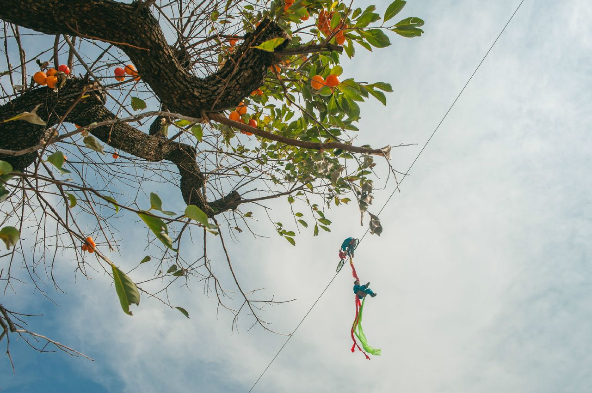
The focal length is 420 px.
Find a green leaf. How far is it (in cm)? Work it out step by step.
Pixel: (126, 290)
Endpoints: (114, 264), (132, 314)
Apparent size = √((132 − 114)² + (314 − 264)²) = 53 px
Real size ≈ 13.3 cm
Depth = focal length × real size ÷ apparent size = 420 × 13.3 ÷ 53 = 105.4 cm
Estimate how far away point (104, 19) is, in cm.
143.9
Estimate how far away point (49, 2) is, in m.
1.385
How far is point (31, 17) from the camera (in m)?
1.397
